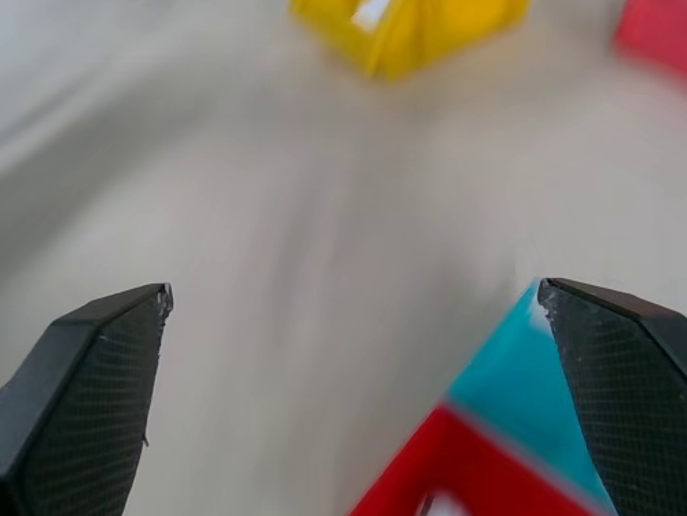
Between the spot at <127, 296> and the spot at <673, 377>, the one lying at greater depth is the spot at <127, 296>.
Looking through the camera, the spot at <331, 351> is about 26.9 centimetres away.
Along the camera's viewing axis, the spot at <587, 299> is 8.8 centimetres out.
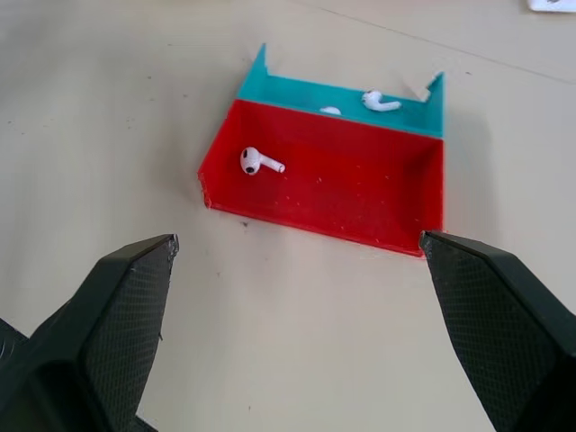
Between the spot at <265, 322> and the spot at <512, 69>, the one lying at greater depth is the spot at <512, 69>.
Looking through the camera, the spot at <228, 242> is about 23.4 centimetres away.
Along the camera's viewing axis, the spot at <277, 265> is 22.7 centimetres out.
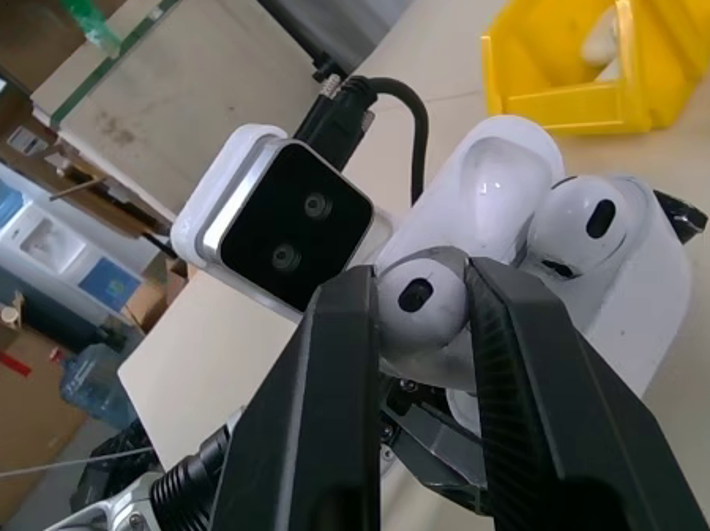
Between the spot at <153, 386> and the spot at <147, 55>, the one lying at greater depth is the spot at <147, 55>.
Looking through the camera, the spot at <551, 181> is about 13.6 centimetres away.
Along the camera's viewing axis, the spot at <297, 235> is 17.9 centimetres out.
